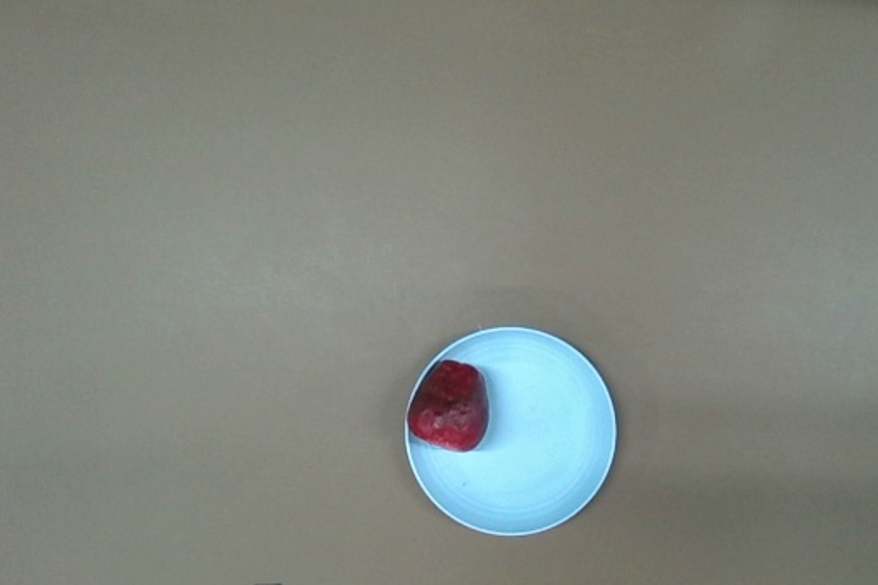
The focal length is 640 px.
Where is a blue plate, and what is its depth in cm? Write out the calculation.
Pixel: (539, 463)
Edge pixels: (510, 328), (510, 534)
Span in pixels = 534 - 328 = 206 px
Actual span ≈ 19.9 cm
Depth = focal length × actual span / span in pixels = 640 × 19.9 / 206 = 61.8 cm
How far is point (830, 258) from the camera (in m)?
0.62
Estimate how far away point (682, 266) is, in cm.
61.8
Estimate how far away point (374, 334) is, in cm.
62.6
